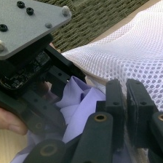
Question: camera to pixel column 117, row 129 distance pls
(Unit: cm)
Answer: 7.5 cm

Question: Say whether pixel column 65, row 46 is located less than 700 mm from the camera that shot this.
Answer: Yes

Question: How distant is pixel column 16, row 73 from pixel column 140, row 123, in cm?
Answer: 11.8 cm

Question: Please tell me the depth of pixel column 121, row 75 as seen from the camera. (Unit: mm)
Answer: 116 mm

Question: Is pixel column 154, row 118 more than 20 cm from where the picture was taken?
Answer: No

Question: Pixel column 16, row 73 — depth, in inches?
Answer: 5.9 in

